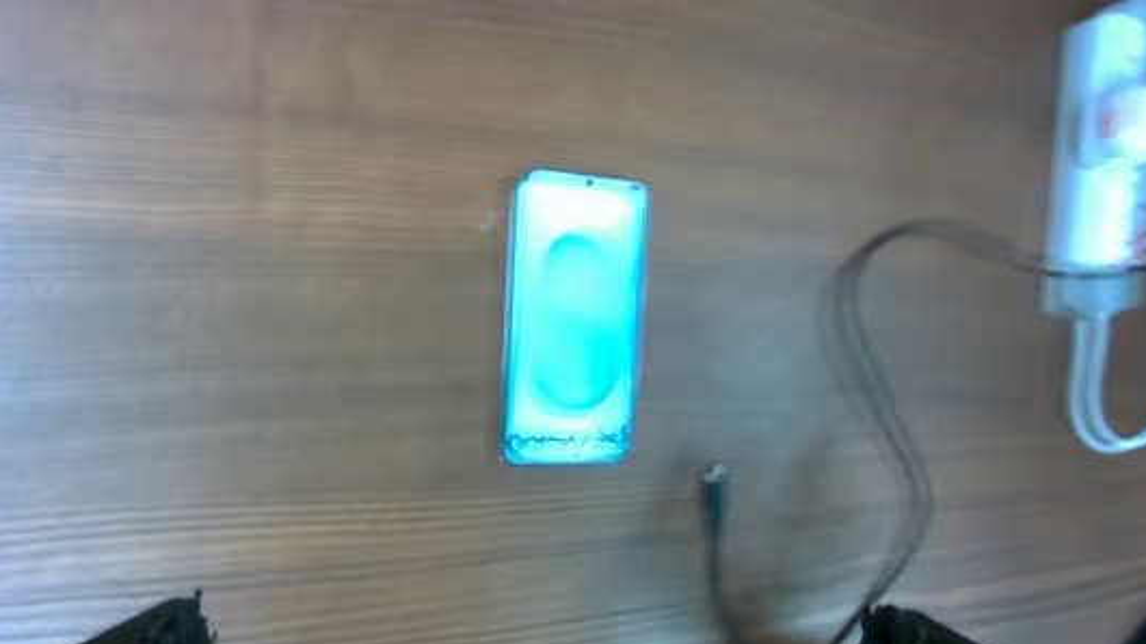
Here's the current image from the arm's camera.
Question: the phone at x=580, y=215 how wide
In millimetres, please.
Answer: 74 mm

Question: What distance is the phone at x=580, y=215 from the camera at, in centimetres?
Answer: 35.7 cm

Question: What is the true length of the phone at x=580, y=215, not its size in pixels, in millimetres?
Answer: 151 mm

